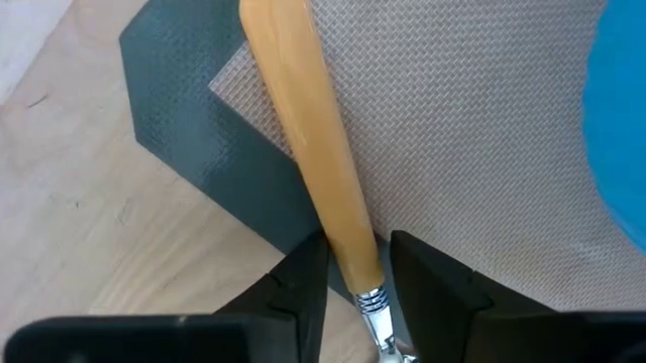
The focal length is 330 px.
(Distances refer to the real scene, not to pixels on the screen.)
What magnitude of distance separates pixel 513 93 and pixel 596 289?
0.090 meters

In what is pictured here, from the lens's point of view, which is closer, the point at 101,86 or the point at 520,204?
the point at 101,86

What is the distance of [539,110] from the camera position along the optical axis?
10.7cm

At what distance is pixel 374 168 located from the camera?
0.101m

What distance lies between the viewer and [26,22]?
80mm

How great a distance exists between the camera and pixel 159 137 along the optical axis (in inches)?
3.51

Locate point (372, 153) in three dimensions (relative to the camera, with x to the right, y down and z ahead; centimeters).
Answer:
(1.5, -1.0, 10.0)

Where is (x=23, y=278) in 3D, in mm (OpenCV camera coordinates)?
(-88, 27, 95)

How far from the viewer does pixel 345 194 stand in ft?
0.295

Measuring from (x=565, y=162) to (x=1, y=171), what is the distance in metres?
0.173

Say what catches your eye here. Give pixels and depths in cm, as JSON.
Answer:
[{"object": "light wooden handle", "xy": [313, 151], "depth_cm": 8.5}]

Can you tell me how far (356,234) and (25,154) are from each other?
0.303ft

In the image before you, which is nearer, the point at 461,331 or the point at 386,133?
the point at 461,331

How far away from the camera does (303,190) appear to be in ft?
0.320

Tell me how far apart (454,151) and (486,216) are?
27mm

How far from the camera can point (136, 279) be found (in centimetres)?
10.0

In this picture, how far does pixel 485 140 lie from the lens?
4.19 inches
